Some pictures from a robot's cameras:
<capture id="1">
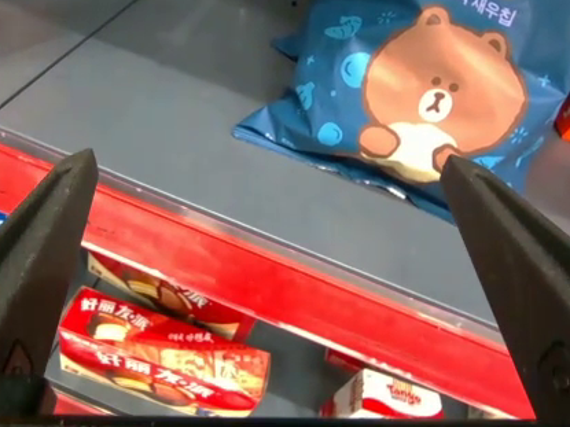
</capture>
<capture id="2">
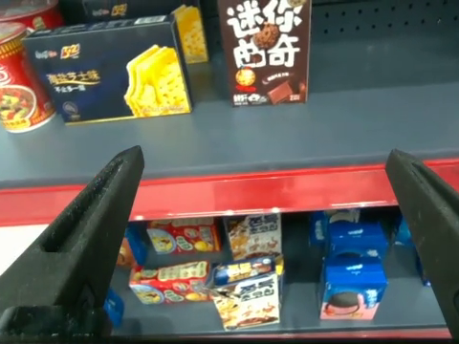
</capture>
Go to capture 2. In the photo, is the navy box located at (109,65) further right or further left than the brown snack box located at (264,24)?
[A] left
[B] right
A

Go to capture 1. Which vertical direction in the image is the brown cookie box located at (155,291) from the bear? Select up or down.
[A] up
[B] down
B

